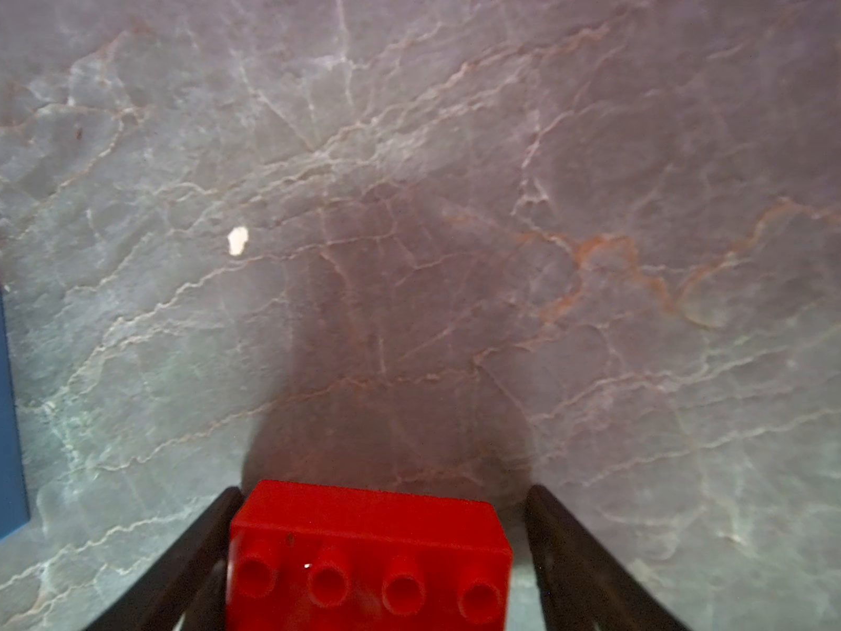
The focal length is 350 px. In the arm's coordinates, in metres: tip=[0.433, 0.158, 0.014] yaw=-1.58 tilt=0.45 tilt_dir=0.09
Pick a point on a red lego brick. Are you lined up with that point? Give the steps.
Red lego brick: at (369, 551)
Spot straight below the gripper: (386, 510)
Error right in the image ≈ -0.002 m
Error up in the image ≈ 0.003 m
Image right, in the arm's axes = (cos(yaw), sin(yaw)) = (cos(-1.58), sin(-1.58)) = (-0.009, -1.000)
Image up, in the arm's axes = (-sin(yaw), cos(yaw)) = (1.000, -0.009)
Move = error right · image right + error up · image up = -0.002 · (-0.009, -1.000) + 0.003 · (1.000, -0.009) = (0.003, 0.002) m
New position = tip + move = (0.433, 0.158) + (0.003, 0.002) = (0.436, 0.160) m
Distance to move = √(0.003² + 0.002²) = 0.004 m
Lined up (within 0.02 m)? 0.004 < 0.02, so yes
